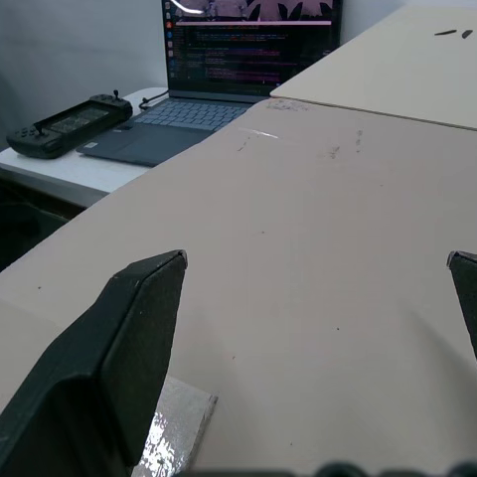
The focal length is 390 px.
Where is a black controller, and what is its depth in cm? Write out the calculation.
Location: (71, 124)
Opposite edges: (18, 152), (130, 102)
Size in the image = √((130 − 18)² + (152 − 102)²) = 123 px
Physical size ≈ 21.6 cm
Depth = focal length × physical size / size in the image = 390 × 21.6 / 123 = 68.5 cm
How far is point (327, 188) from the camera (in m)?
0.207
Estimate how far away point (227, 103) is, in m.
0.778
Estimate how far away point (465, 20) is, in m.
0.500
